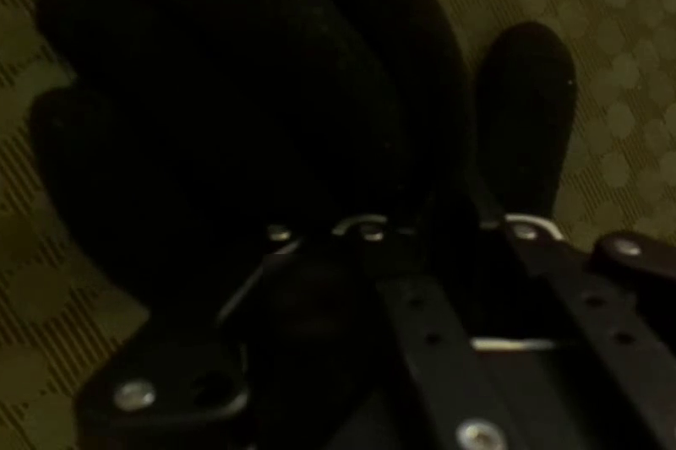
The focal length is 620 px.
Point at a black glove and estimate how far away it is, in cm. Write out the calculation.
Pixel: (265, 109)
Endpoints: (31, 141), (446, 17)
Span in the image = sqrt((446 - 31)^2 + (141 - 17)^2) = 433 px
True span: about 10.2 cm
Depth = focal length * true span / span in the image = 620 * 10.2 / 433 = 14.6 cm
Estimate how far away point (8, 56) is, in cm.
15.7
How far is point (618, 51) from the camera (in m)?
0.247
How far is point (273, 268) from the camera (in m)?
0.114
